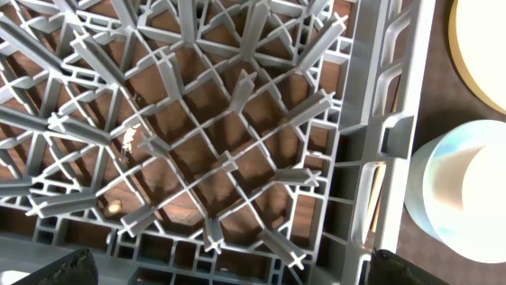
Q: Starting at the middle of the photo, does the path to the blue bowl seen at [431, 194] head towards or away from the right border?
A: towards
Q: Relative to the blue bowl seen at [431, 194], is the camera's pointing error a rightward one?
A: no
